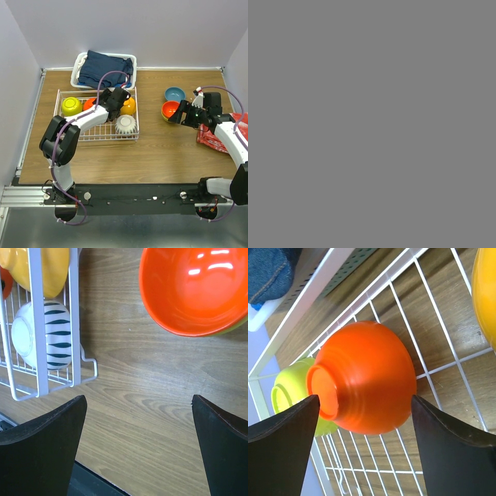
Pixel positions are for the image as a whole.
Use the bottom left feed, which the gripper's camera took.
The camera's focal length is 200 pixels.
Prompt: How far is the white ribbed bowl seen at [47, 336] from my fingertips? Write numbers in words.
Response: Nineteen centimetres

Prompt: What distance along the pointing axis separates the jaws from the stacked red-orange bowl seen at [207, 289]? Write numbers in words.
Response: Nine centimetres

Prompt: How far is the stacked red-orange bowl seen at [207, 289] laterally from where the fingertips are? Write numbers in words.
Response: Six centimetres right

